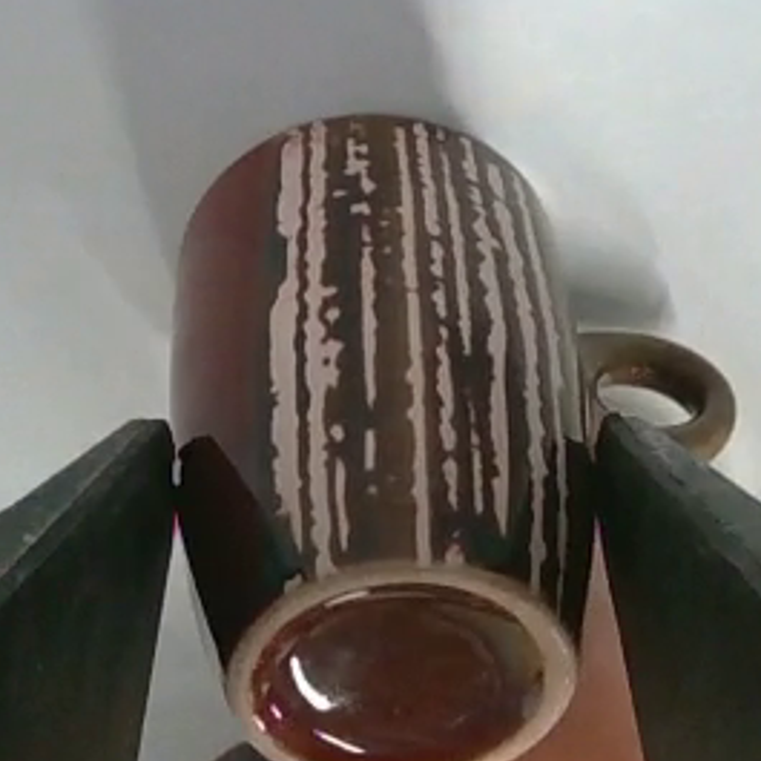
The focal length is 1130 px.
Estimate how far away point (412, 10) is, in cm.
17.4
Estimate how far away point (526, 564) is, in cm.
12.6
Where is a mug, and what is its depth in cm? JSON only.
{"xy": [383, 383], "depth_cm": 13.2}
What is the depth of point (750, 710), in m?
0.087
